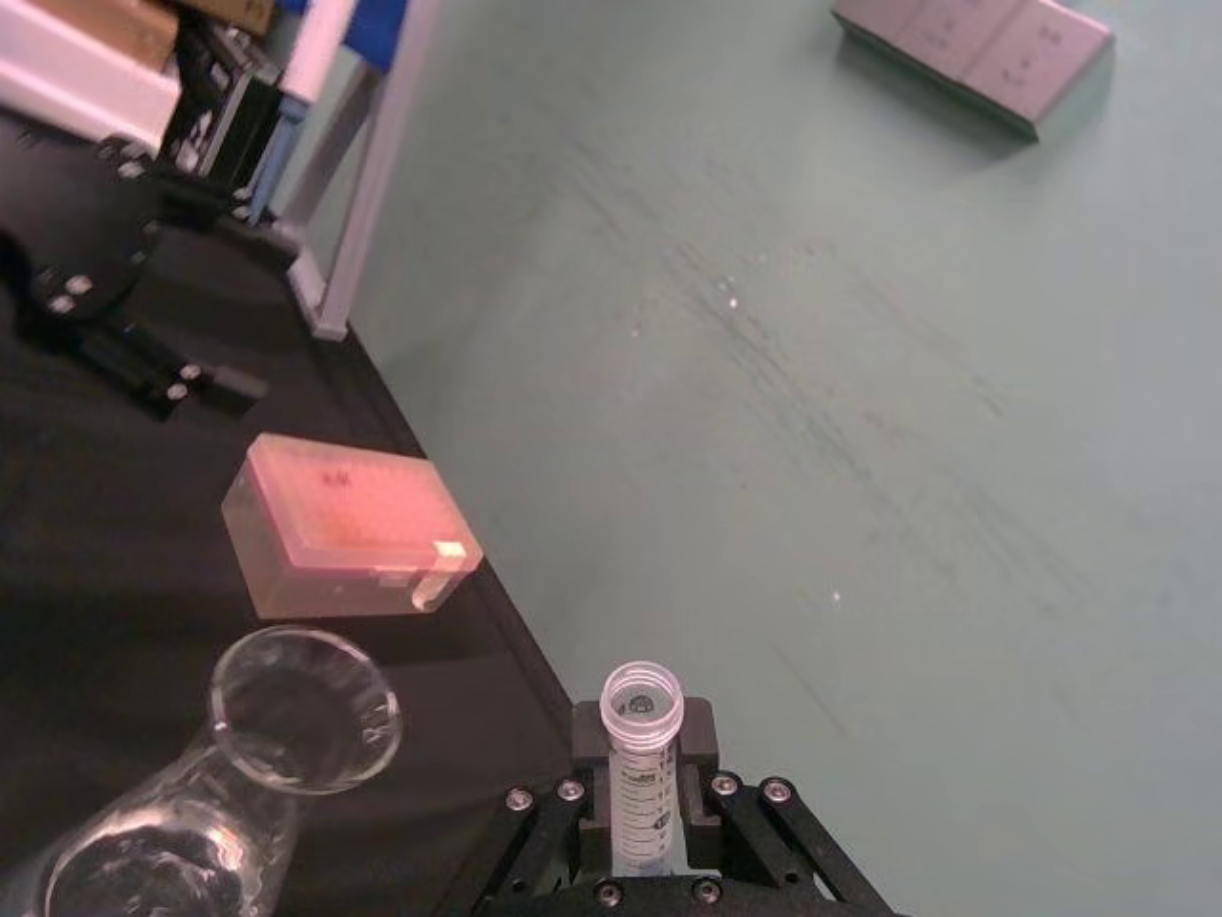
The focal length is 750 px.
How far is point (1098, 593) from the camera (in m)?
0.608
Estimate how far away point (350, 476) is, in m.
0.412
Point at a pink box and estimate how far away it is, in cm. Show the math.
Location: (340, 533)
Edges: (228, 526), (466, 526)
Apparent span = 466 - 228 = 238 px
Physical span ≈ 12.7 cm
Distance from the camera = focal length * physical span / apparent span = 750 * 12.7 / 238 = 40.0 cm
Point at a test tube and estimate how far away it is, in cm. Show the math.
Location: (642, 696)
Edges: (610, 768), (674, 768)
Apparent span = 674 - 610 = 64 px
Physical span ≈ 1.3 cm
Distance from the camera = focal length * physical span / apparent span = 750 * 1.3 / 64 = 15.2 cm
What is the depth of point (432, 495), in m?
0.447
